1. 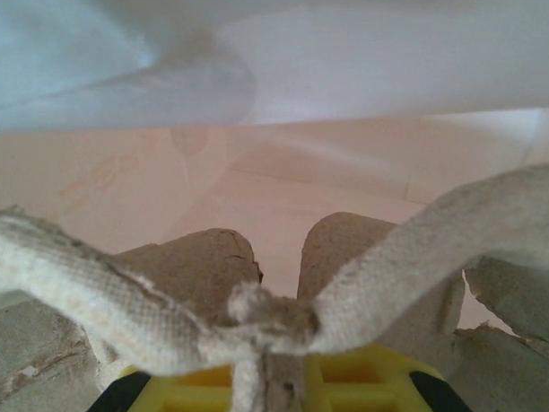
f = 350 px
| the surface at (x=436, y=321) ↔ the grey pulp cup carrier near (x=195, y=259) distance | 6.2 cm |
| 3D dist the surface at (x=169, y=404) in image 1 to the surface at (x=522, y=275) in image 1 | 8.6 cm |
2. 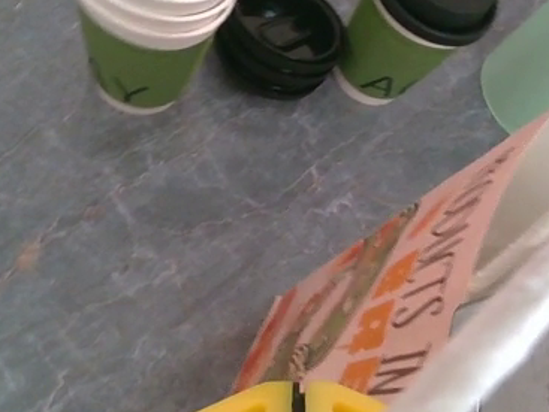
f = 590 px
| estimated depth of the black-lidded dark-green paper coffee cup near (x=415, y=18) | 35.5 cm |
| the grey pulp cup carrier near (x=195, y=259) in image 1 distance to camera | 8.1 cm |
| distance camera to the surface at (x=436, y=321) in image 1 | 8.8 cm |
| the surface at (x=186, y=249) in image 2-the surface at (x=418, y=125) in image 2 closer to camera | The surface at (x=186, y=249) in image 2 |
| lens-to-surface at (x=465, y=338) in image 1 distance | 10.0 cm |
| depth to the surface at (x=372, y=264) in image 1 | 5.6 cm |
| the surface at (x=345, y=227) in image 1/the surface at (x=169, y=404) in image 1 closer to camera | The surface at (x=169, y=404) in image 1 |
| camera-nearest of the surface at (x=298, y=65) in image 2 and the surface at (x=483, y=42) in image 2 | The surface at (x=298, y=65) in image 2 |
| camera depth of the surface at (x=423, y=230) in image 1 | 5.7 cm |
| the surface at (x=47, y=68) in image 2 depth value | 39.3 cm |
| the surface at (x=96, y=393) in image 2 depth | 33.5 cm |
